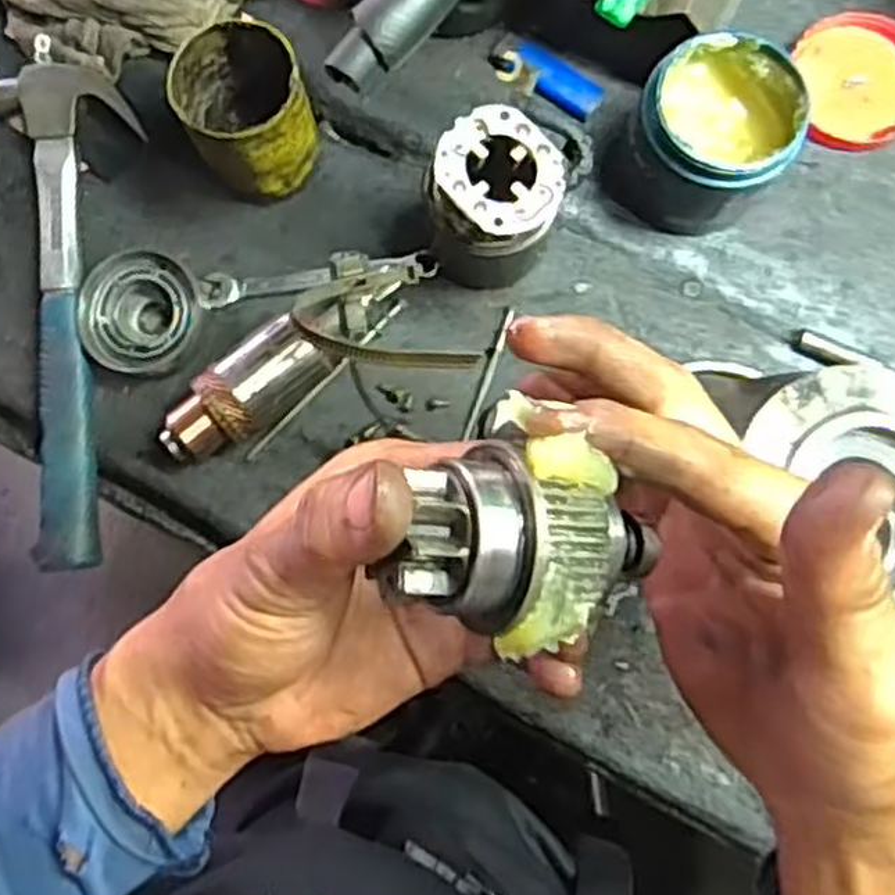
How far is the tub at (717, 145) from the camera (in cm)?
59.1
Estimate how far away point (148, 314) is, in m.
0.613
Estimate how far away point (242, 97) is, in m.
0.566
